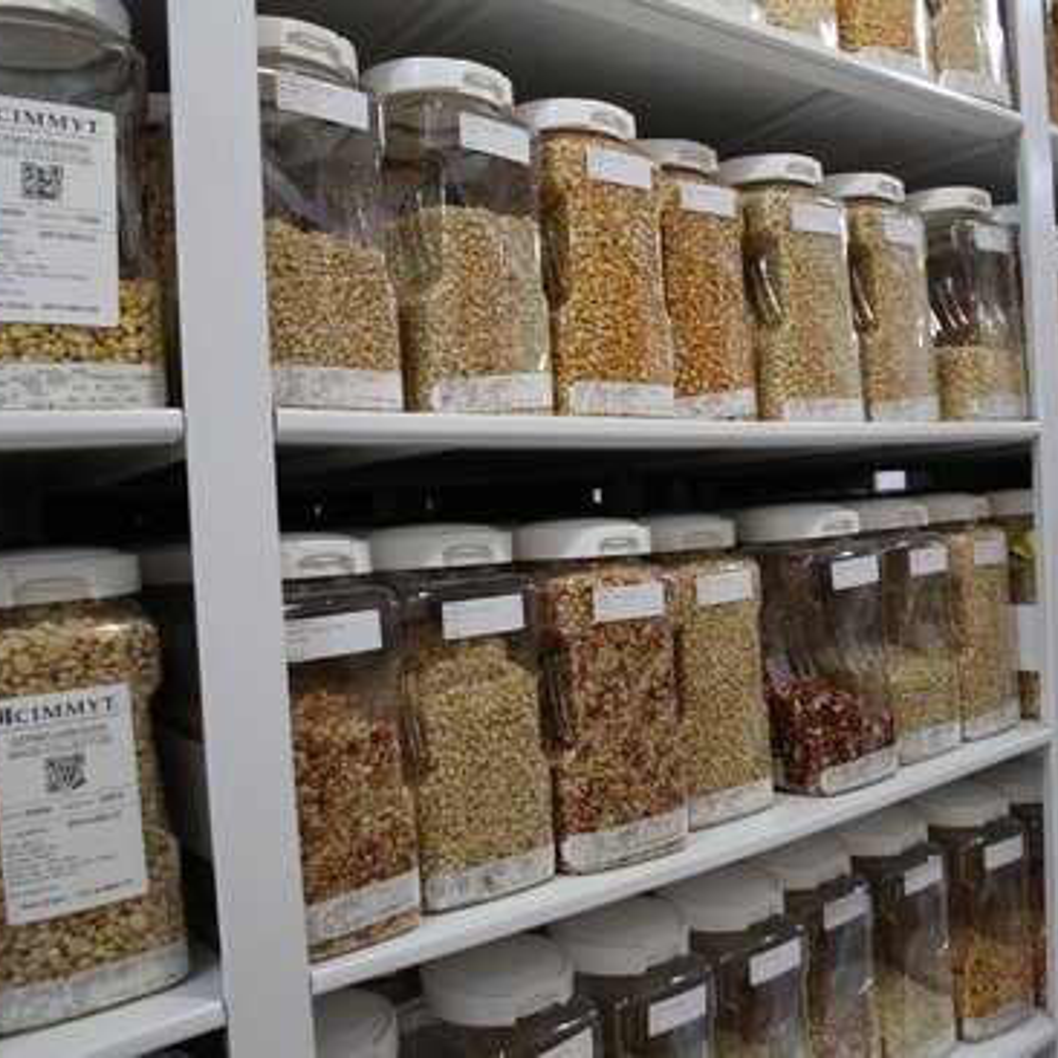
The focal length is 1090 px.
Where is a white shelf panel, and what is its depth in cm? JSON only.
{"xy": [666, 868], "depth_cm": 81.3}
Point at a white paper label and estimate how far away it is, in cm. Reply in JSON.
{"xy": [67, 802], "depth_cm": 59.9}
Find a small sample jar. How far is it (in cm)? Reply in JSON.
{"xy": [469, 712], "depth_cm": 74.1}
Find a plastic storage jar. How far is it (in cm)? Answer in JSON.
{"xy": [30, 758], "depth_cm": 58.7}
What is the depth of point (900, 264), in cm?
106.5
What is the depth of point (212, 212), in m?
0.631
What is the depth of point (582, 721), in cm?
79.4
